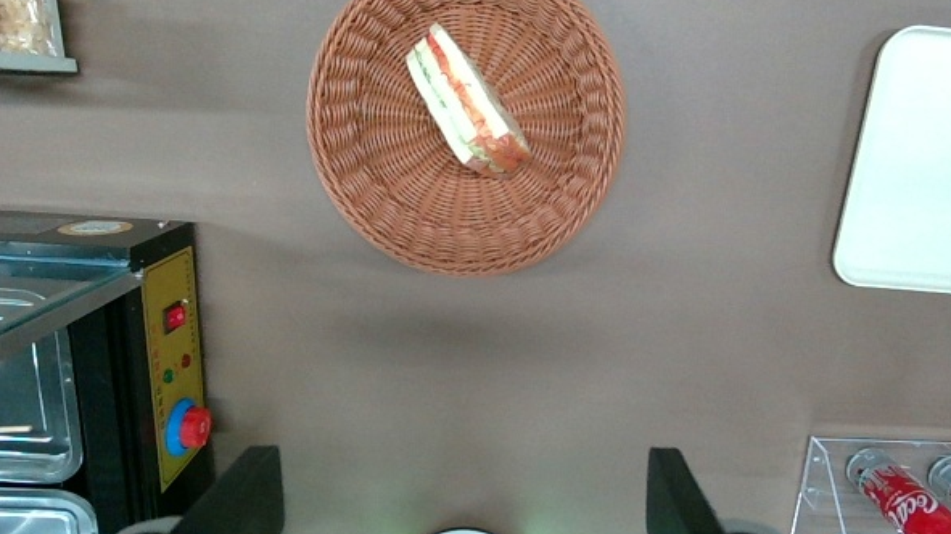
Compared with the fingertips, the sandwich at column 465, row 105 sits off to the side by 2.8 cm left.
The approach depth from the fingertips to the sandwich at column 465, row 105 is about 38.4 cm.
For the arm to point straight at the sandwich at column 465, row 105, its up/down shift in the gripper's own frame is 11.8 cm up.
